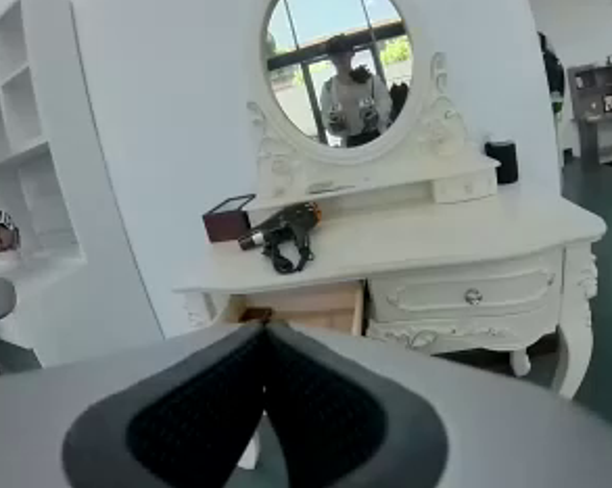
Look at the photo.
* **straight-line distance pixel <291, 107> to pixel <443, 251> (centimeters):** 61
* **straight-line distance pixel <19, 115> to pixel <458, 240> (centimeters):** 150
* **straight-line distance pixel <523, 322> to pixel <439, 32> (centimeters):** 76
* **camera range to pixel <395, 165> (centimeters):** 89
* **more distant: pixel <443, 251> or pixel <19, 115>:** pixel <19, 115>
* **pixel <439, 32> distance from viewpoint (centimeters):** 72
